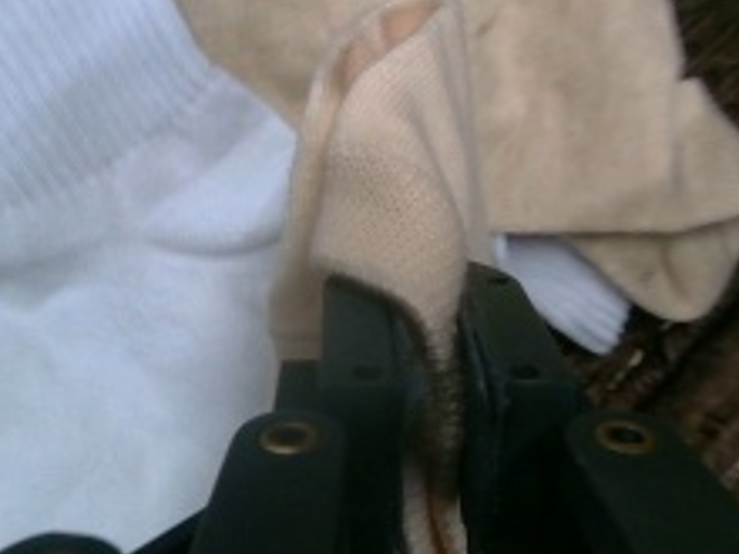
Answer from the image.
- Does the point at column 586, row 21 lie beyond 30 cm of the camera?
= No
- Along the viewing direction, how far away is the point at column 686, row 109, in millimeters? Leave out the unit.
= 189
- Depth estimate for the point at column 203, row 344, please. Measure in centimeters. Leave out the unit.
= 16.3
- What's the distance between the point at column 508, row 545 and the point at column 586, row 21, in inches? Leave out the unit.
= 5.6
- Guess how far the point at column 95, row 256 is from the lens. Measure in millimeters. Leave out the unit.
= 157
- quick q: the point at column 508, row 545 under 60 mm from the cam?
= No
